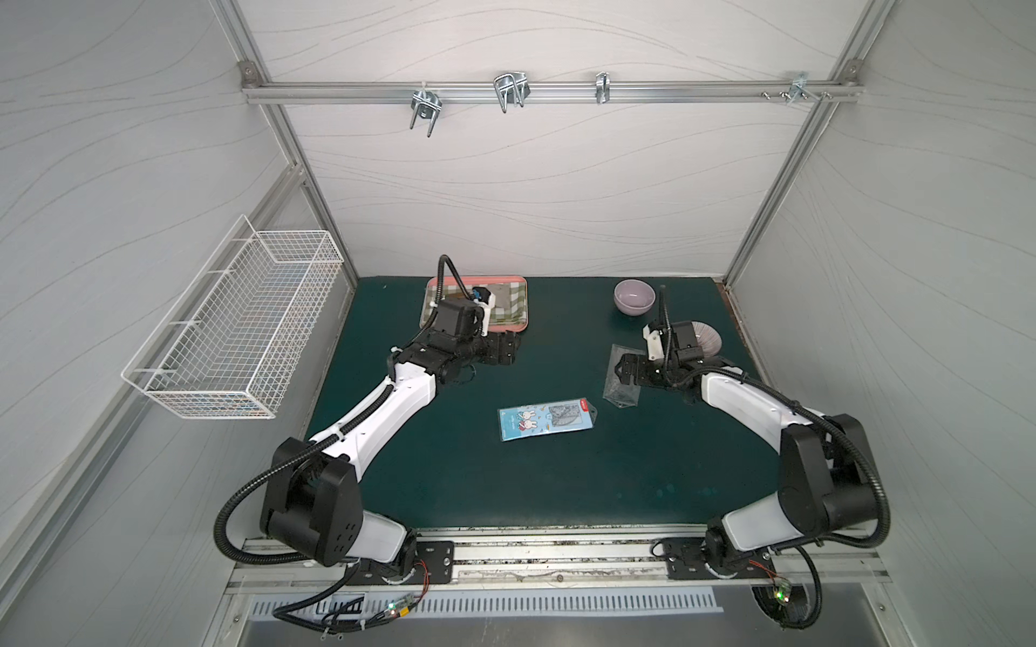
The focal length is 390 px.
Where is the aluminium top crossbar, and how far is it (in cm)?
(252, 91), 78.1 cm
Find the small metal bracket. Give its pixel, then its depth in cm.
(602, 93), 79.4 cm
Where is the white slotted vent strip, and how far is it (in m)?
(422, 603), 0.713 m
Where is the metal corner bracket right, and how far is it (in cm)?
(799, 82), 77.8 cm
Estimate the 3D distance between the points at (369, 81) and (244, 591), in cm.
101.8
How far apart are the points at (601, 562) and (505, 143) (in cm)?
92.6
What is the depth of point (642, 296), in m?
1.147
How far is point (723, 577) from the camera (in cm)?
73.2
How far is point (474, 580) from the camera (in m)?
0.739
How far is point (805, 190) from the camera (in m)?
0.950
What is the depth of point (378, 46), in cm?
78.4
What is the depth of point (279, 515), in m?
0.435
